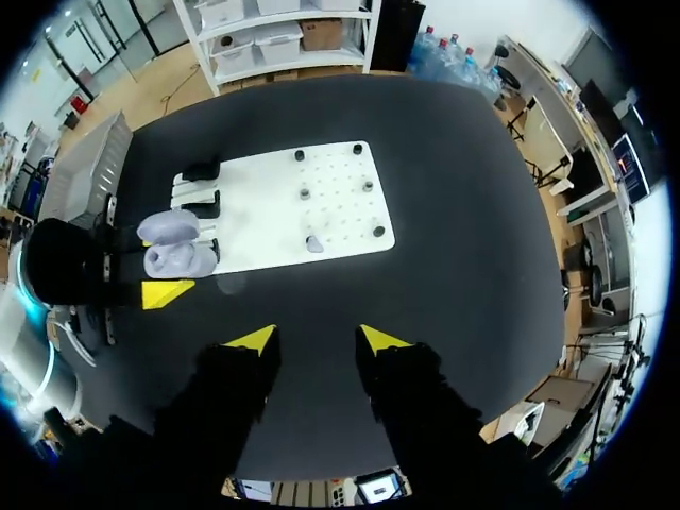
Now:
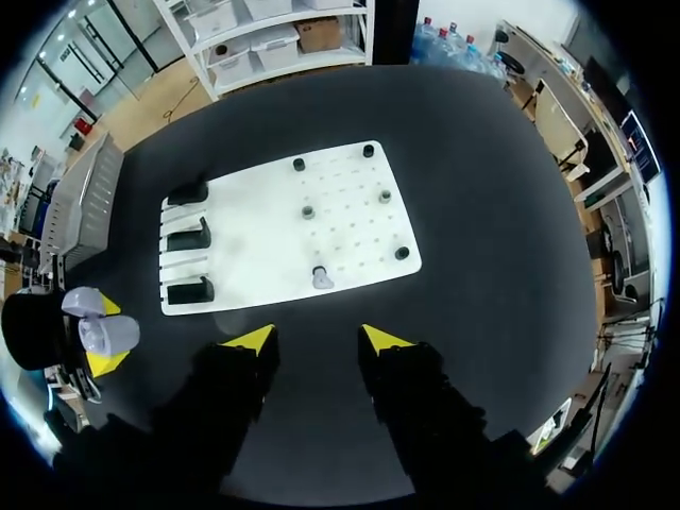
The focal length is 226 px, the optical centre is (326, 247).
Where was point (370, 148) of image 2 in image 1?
[359, 147]
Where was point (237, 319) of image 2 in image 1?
[238, 282]
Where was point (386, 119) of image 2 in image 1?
[375, 123]
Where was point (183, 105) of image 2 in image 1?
[181, 91]
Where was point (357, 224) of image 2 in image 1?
[344, 207]
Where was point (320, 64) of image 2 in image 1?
[319, 63]
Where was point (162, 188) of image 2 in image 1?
[171, 166]
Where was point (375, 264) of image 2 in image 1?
[357, 238]
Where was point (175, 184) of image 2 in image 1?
[187, 163]
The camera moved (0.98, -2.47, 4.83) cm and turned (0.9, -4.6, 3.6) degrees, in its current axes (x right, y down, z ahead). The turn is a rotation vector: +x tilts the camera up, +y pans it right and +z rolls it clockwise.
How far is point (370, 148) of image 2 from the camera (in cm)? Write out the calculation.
In image 1: (359, 147)
Lens distortion: too large to triangulate
Depth ≈ 22.8 cm
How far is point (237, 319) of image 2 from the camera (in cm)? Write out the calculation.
In image 1: (238, 282)
Lens distortion: too large to triangulate
Depth ≈ 21.2 cm
